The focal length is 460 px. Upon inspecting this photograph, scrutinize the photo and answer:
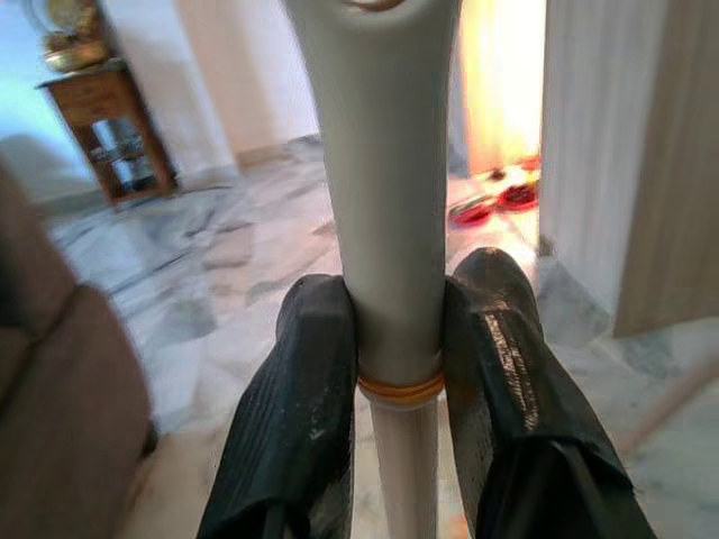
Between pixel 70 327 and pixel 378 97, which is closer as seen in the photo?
pixel 378 97

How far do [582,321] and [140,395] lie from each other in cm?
102.5

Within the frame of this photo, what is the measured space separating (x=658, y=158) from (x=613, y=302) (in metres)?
0.339

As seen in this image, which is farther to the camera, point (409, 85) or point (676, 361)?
point (676, 361)

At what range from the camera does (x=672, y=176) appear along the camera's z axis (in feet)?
2.763

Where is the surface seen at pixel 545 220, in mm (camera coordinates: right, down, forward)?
(501, -137, 1267)

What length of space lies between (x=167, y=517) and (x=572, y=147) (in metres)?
1.160

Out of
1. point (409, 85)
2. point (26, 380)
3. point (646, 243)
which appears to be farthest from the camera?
point (646, 243)

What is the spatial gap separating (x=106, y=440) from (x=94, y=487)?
0.255 ft

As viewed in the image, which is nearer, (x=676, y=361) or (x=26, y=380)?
(x=26, y=380)

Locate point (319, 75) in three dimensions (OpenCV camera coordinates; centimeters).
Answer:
(-0.7, -2.9, 6.7)

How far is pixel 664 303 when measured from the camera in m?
1.014

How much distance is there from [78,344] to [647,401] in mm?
1093

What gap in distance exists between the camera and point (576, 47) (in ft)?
3.090

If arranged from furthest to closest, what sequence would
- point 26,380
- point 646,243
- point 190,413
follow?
point 190,413 → point 646,243 → point 26,380

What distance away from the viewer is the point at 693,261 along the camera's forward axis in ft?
3.129

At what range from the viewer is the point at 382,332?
0.089 m

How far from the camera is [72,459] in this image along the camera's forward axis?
0.787 metres

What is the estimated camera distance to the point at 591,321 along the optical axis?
3.663ft

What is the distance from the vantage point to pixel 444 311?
0.091 meters

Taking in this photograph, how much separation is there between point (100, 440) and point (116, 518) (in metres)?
0.151

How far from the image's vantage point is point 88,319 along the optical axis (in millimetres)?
857

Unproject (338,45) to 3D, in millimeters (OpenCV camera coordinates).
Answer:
(-3, -31, 62)
